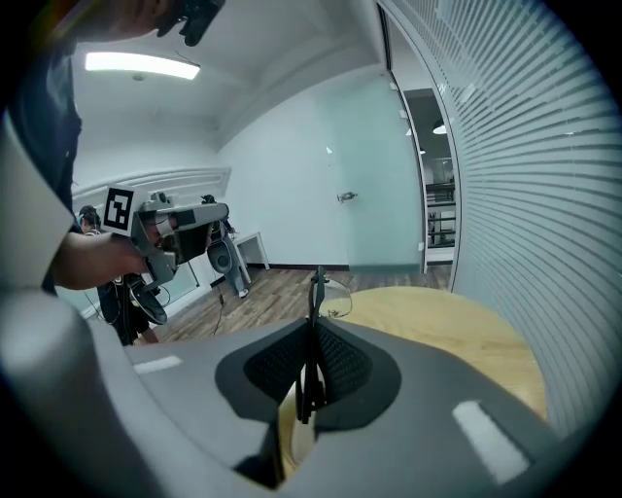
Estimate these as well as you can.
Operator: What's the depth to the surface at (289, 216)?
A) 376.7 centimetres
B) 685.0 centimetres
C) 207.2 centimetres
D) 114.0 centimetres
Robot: C)
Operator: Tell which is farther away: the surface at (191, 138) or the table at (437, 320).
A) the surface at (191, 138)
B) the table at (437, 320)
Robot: A)
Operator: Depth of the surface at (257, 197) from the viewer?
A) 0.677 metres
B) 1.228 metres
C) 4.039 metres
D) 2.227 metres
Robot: D)
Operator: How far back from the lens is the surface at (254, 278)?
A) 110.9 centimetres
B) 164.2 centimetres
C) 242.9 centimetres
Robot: C)
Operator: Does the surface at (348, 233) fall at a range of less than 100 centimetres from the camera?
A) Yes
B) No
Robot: B)
